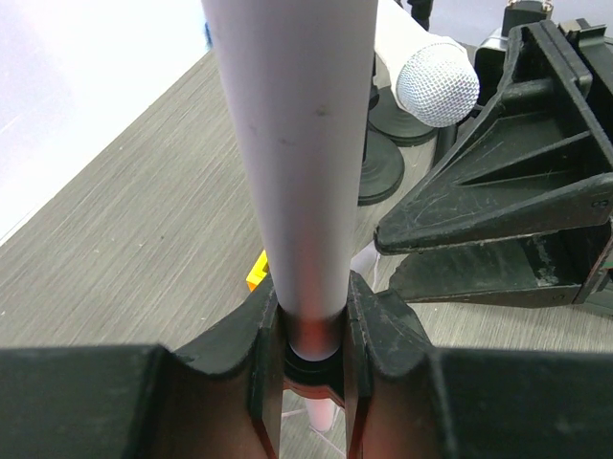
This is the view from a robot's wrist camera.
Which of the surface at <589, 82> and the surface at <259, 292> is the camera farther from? surface at <589, 82>
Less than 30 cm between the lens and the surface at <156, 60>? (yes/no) no
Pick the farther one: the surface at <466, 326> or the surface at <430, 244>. surface at <466, 326>
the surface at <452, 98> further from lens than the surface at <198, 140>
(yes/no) no
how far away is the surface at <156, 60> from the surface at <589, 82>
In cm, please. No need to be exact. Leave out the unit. 61
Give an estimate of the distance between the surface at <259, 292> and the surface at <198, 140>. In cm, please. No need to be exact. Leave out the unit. 49
